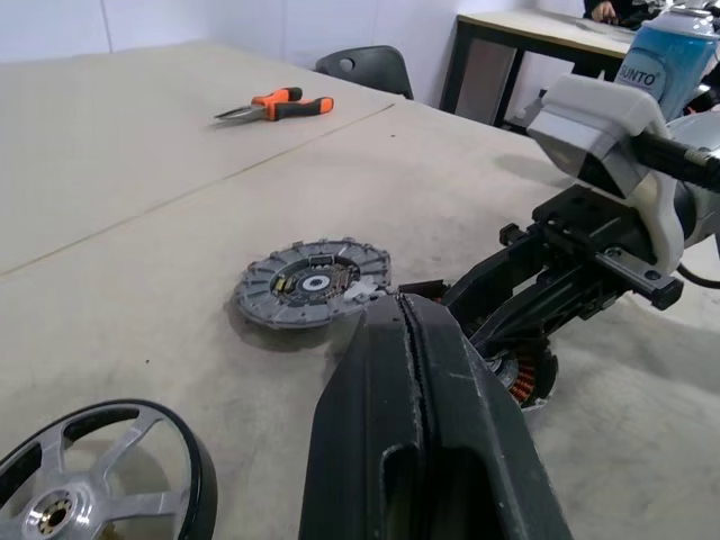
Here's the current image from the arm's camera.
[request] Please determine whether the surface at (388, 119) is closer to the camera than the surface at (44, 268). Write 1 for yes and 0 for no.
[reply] 0
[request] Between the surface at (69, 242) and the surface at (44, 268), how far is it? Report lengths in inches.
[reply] ~1.1 inches
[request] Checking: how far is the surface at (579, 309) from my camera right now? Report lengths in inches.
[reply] Approximately 8.3 inches.
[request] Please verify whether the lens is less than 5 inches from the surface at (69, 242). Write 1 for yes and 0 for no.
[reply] 0
